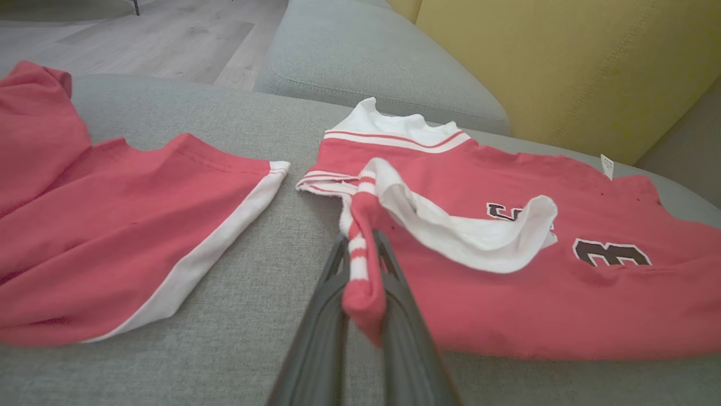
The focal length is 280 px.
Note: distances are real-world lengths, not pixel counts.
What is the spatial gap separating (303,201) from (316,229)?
0.091 ft

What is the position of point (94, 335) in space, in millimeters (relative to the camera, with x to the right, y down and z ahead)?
(-114, 51, 112)

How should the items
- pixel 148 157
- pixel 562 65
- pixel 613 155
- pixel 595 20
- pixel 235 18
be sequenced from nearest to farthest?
pixel 148 157
pixel 595 20
pixel 562 65
pixel 613 155
pixel 235 18

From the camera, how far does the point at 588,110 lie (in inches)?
20.99

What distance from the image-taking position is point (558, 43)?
0.559 metres

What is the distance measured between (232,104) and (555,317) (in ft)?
1.118

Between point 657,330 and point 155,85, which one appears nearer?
point 657,330

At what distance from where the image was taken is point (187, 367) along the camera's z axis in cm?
12.0

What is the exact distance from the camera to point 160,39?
1337 mm

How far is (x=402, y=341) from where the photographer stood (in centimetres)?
6.4

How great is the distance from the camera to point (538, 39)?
0.611 meters

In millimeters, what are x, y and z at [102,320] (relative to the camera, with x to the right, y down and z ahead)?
(-112, 45, 114)

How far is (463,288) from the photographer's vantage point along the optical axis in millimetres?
163

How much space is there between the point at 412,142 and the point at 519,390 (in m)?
0.230

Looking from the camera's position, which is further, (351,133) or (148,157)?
(351,133)

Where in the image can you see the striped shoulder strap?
(358, 236)

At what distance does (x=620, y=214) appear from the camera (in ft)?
0.918

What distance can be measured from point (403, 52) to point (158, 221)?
0.670 m
